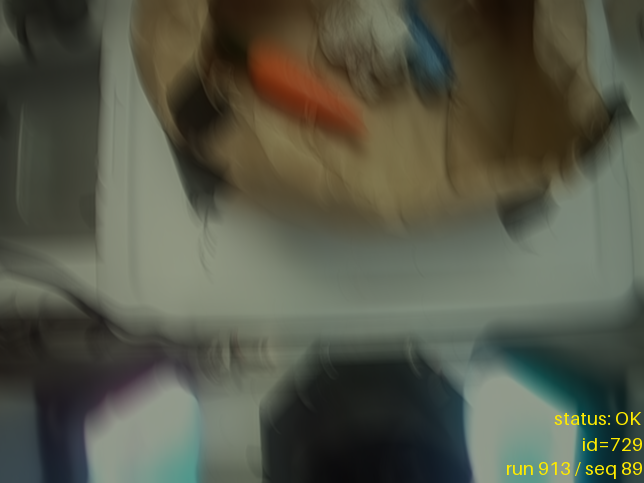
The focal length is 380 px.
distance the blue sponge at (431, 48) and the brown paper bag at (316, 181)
0.167 m

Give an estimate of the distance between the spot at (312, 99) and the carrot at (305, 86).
0.010 m

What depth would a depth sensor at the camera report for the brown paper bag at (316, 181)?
0.162 m

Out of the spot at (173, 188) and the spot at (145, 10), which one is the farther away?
The spot at (173, 188)

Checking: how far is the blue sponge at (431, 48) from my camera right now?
0.260 m

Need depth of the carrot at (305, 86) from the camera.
0.261 m

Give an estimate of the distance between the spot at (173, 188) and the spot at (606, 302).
0.341 m

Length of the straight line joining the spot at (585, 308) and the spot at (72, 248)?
0.398 m

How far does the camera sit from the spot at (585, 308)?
0.274 m

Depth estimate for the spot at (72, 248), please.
0.289 m

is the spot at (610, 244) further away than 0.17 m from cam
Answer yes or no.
Yes

